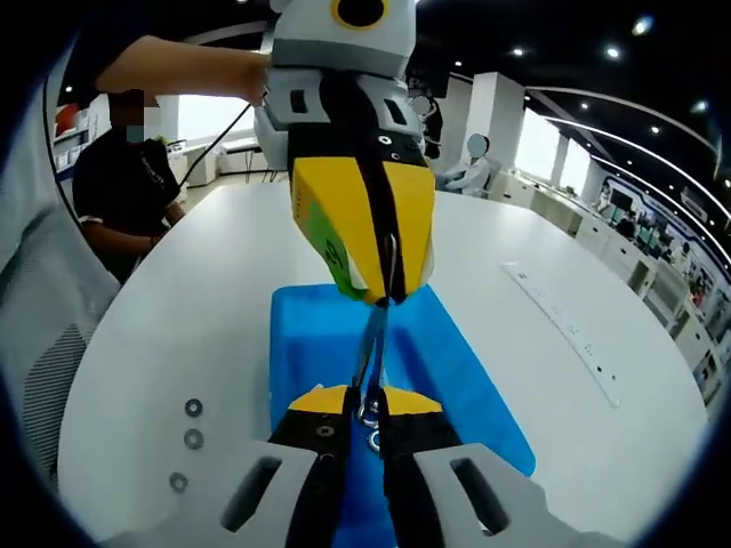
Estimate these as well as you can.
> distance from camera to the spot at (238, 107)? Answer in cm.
293.2 cm, roughly.
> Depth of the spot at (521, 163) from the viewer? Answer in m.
Estimated at 3.773 m.
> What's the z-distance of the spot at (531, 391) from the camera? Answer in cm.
Somewhere near 16.8 cm.
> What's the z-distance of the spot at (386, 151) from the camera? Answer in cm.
I'd estimate 8.6 cm.
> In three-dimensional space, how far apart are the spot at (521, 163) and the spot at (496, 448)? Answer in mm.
About 5379 mm.
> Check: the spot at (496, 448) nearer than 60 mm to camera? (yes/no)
no
